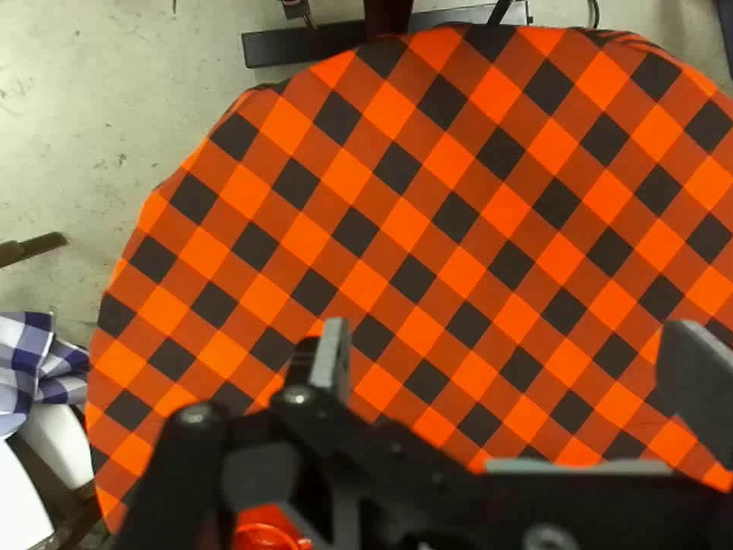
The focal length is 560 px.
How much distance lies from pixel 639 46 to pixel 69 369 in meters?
0.985

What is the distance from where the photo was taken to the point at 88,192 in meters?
1.339

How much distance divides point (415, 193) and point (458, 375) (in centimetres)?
21.2

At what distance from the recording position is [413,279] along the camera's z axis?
0.613 metres

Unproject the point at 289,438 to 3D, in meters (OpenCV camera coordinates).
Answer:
(-0.015, 0.032, 0.110)

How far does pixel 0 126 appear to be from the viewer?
4.294 feet

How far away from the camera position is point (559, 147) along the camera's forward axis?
1.901ft

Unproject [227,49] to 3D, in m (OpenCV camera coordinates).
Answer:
(-0.305, -0.499, 1.260)

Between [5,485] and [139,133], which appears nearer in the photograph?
[5,485]

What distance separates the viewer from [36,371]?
926 mm

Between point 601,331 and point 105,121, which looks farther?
point 105,121

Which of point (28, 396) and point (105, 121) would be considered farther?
point (105, 121)

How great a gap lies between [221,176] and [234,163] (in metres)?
0.019

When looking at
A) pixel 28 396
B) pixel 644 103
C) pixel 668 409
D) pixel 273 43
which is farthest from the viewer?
pixel 273 43

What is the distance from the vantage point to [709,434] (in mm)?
132

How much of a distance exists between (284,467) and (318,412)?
0.014 m

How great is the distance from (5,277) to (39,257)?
97 millimetres

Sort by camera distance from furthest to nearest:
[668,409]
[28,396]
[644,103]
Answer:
[28,396] > [668,409] > [644,103]

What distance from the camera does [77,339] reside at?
141.9cm

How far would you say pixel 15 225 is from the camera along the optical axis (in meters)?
1.351

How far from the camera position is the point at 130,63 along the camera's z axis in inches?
50.16

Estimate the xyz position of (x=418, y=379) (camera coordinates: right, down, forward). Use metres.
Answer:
(0.059, 0.119, 0.637)

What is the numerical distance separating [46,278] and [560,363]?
1240 millimetres
